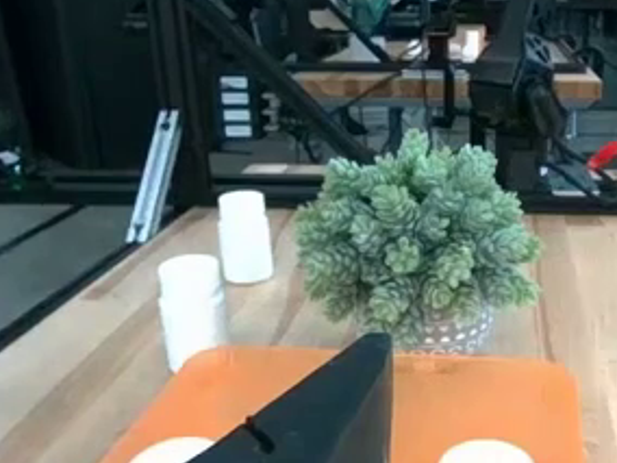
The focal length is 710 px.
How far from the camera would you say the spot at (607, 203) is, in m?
0.704 meters
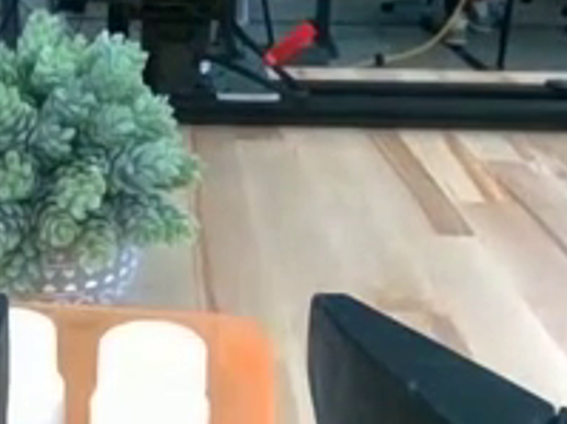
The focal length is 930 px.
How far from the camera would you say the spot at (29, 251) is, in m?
0.376 meters
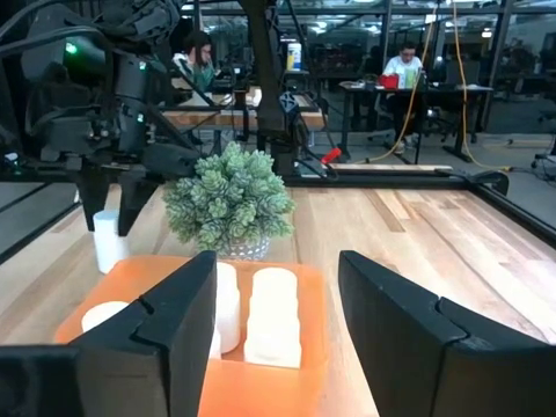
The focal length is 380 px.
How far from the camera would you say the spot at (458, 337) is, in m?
0.063 meters
